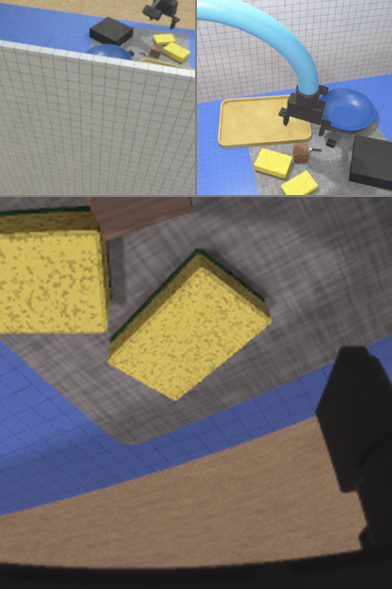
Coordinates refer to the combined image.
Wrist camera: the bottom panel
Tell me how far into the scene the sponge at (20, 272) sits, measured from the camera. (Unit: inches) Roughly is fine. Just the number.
8
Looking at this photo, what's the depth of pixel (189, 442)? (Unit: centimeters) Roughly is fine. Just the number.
36
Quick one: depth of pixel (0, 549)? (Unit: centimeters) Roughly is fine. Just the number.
224
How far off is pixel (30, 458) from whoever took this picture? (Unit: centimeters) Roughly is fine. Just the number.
37
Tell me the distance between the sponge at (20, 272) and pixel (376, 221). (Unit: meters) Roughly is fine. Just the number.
0.20
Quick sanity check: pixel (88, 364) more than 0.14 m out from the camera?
yes
